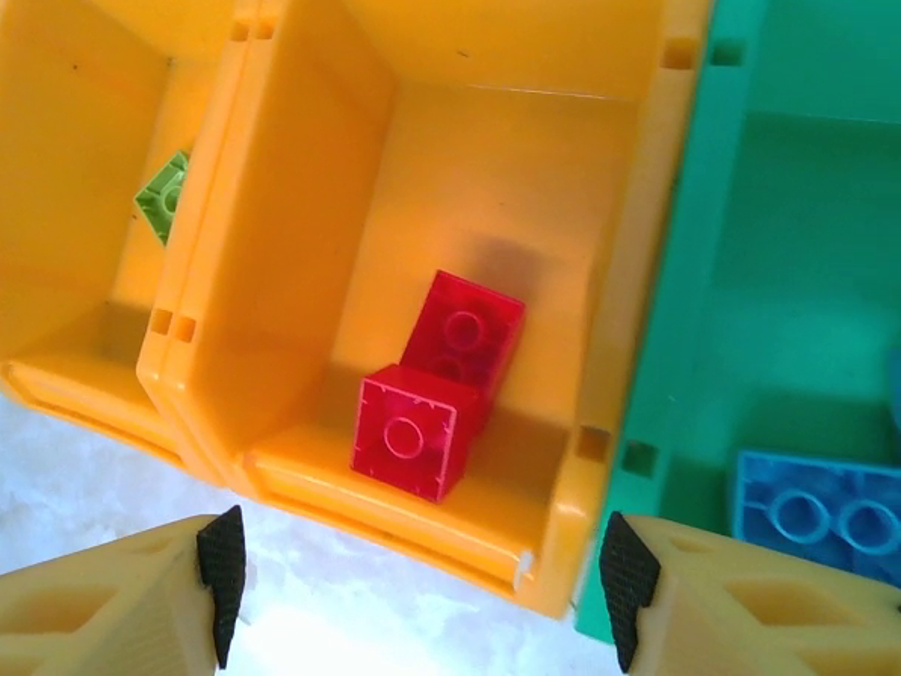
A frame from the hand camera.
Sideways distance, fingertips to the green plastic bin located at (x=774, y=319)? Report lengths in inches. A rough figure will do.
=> right by 4 inches
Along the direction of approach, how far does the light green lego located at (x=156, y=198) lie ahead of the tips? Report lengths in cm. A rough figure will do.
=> 19 centimeters
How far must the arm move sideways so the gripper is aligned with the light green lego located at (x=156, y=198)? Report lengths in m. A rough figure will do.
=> left by 0.12 meters
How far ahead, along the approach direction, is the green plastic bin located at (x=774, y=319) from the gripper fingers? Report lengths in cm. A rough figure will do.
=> 10 centimeters
